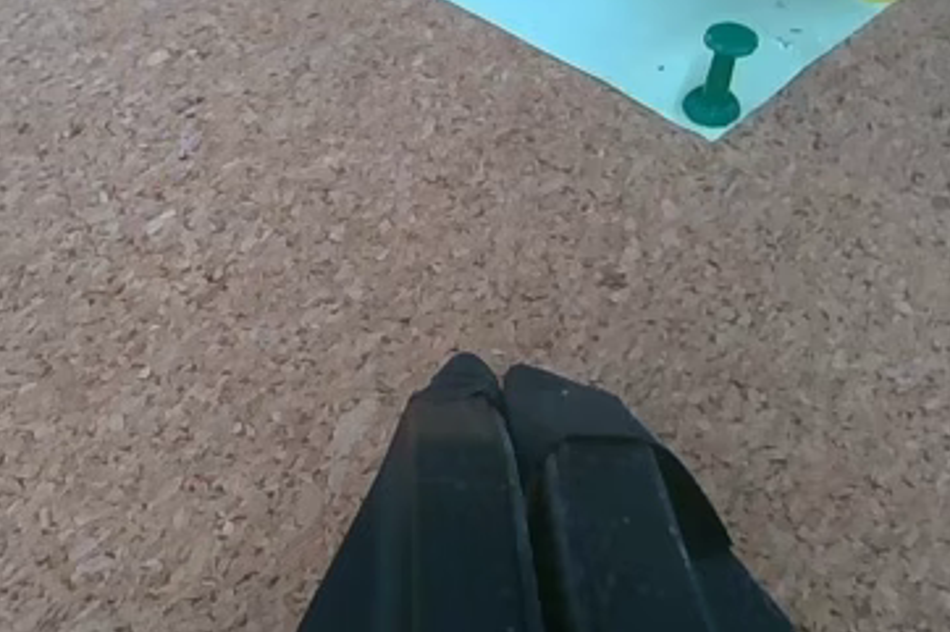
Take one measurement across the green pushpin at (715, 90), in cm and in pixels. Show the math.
Physical span: about 1.3 cm
Edges: (706, 127), (732, 25)
Apparent span = sqrt((732 - 706)^2 + (127 - 25)^2) = 105 px
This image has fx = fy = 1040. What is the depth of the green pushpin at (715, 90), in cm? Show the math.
Depth = focal length * physical span / apparent span = 1040 * 1.3 / 105 = 12.9 cm
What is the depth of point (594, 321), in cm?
11.4
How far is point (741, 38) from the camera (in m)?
0.127
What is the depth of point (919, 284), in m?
0.115
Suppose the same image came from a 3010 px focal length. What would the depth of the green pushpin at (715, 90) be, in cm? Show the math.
Depth = focal length * physical span / apparent span = 3010 * 1.3 / 105 = 37.3 cm
